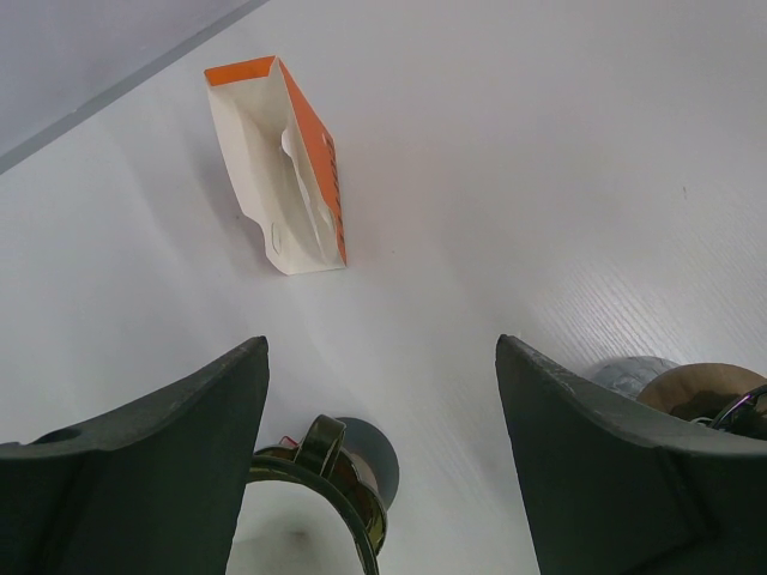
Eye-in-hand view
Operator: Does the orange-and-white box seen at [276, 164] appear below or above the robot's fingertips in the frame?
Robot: In the frame, the orange-and-white box seen at [276, 164] is above the robot's fingertips.
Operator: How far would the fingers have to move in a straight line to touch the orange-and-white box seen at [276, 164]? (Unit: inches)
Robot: The distance from the fingertips to the orange-and-white box is 11.9 inches.
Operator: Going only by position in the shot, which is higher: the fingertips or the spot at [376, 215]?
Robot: In the shot, the spot at [376, 215] appears higher than the fingertips.
